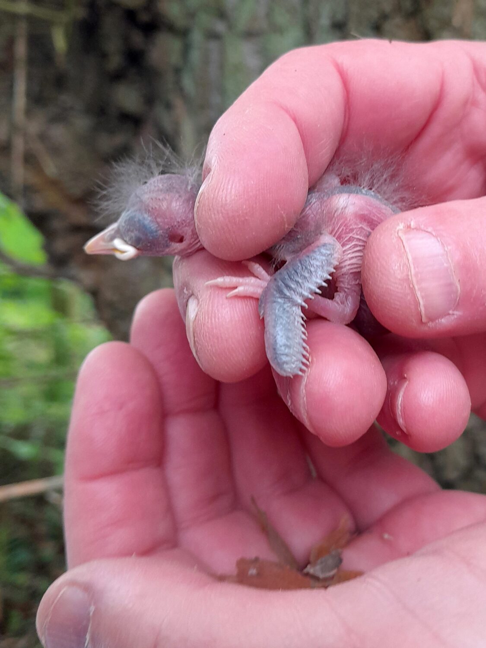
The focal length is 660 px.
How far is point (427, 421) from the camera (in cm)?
10.6
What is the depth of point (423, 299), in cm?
9.6
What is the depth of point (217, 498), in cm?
13.4
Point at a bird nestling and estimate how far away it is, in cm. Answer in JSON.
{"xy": [294, 258], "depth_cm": 11.1}
